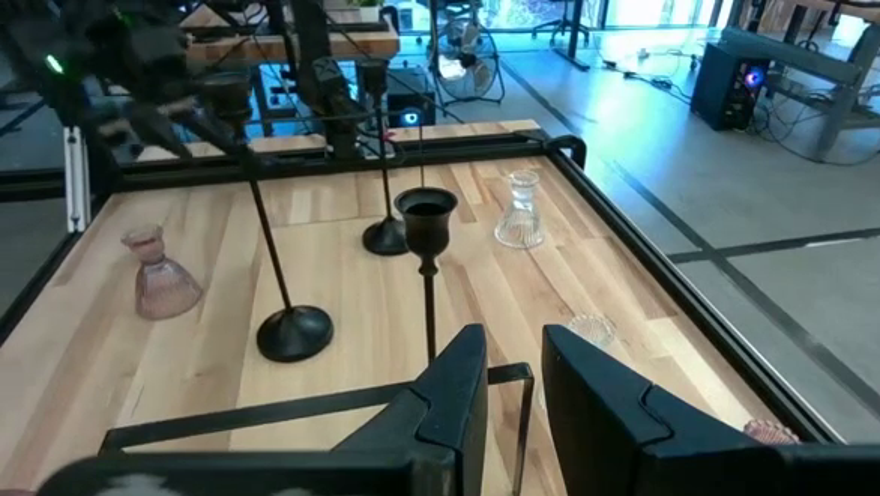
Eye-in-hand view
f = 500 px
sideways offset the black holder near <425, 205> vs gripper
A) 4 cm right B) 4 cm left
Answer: B
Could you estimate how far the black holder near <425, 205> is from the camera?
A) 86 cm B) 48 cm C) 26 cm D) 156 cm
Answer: C
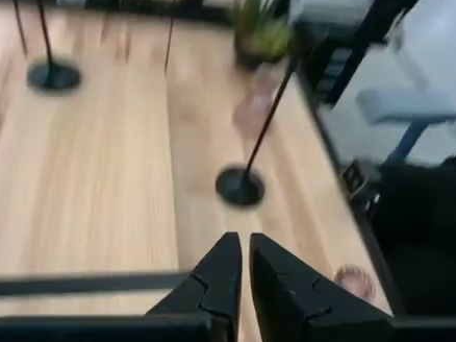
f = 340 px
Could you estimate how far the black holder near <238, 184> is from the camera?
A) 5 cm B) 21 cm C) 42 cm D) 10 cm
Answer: C
